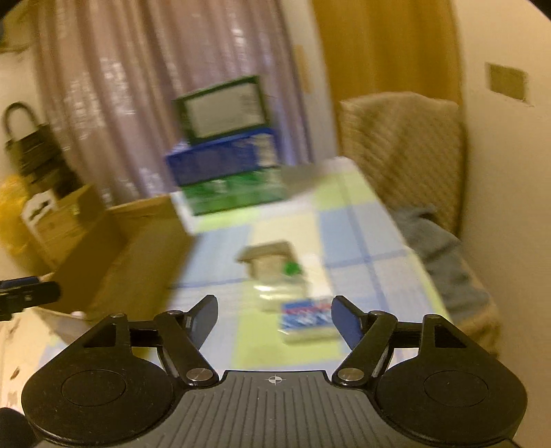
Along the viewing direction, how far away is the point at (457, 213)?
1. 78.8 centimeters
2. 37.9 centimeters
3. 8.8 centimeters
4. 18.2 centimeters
1
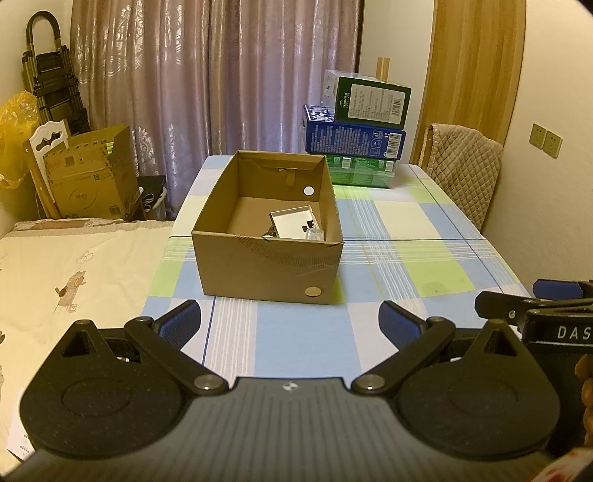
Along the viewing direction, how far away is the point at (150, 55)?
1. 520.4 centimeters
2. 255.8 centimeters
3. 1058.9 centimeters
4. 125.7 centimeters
4
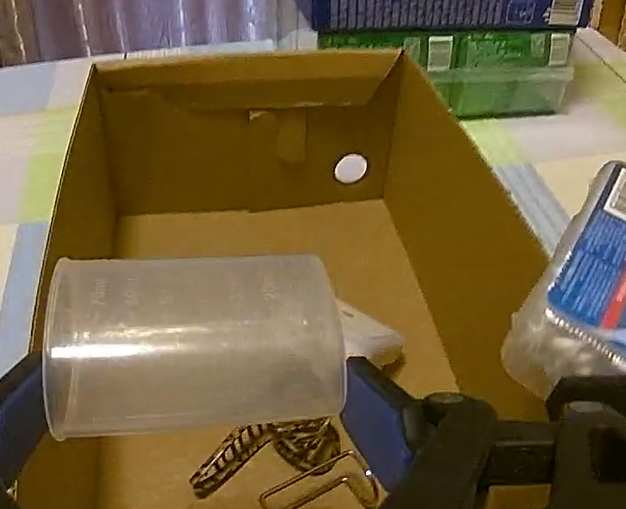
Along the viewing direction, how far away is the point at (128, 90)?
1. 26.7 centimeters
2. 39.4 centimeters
2
